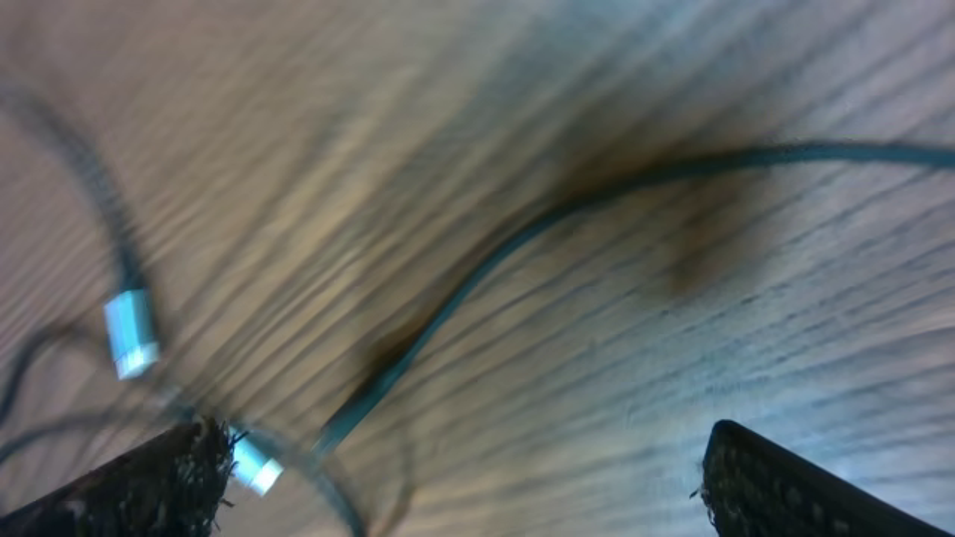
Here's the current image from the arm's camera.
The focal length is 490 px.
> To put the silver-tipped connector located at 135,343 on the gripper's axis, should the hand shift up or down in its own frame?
For pointing at the silver-tipped connector located at 135,343, the required vertical shift in the gripper frame is down.
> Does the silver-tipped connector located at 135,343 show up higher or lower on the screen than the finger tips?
In the photo, the silver-tipped connector located at 135,343 appears higher than the finger tips.
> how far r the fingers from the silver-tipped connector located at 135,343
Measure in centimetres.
Straight-line range from the fingertips to the silver-tipped connector located at 135,343: 15.7cm.
